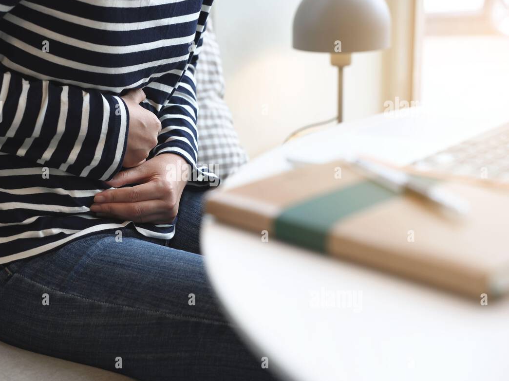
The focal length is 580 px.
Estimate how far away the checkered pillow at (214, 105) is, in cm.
130.9
